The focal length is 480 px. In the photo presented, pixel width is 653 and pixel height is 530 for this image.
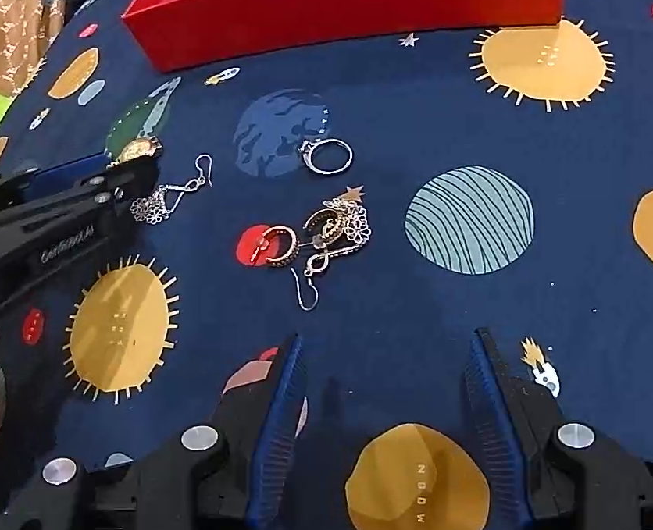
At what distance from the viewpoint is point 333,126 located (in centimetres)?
21.8

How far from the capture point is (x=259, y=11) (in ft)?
0.740

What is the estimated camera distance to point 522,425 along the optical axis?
82 mm

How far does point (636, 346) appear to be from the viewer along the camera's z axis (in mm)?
137

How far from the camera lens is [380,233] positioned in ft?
0.610

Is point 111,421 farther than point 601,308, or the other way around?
point 111,421

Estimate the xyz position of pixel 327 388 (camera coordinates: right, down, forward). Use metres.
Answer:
(0.000, 0.043, 0.167)

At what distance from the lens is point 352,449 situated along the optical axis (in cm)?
15.5

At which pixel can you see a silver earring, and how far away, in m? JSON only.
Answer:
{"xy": [173, 194], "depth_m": 0.230}

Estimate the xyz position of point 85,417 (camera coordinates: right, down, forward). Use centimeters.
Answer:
(-11.0, 6.9, 19.2)

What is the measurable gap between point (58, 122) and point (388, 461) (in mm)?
311

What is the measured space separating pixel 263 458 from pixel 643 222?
156mm

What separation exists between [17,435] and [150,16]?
0.764 feet

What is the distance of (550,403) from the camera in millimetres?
88

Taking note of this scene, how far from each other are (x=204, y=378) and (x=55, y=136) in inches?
8.84

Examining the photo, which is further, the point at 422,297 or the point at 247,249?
the point at 247,249

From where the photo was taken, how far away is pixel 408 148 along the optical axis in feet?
0.653

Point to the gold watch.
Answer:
(141, 149)

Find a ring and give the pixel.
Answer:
(326, 157)

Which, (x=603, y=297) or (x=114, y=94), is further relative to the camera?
(x=114, y=94)
